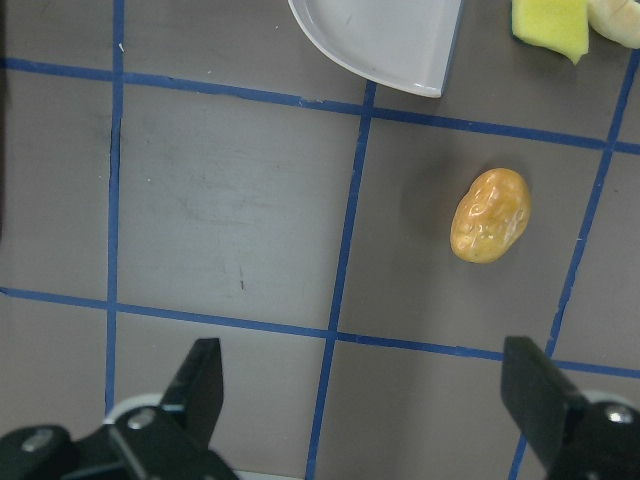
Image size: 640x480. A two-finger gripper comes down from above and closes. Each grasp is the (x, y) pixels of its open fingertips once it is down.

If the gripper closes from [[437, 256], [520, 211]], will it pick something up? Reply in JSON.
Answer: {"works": false, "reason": "finger_hits_object"}

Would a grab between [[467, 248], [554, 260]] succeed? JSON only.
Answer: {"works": false, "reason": "finger_hits_object"}

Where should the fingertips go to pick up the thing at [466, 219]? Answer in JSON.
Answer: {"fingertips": [[454, 197], [524, 234]]}

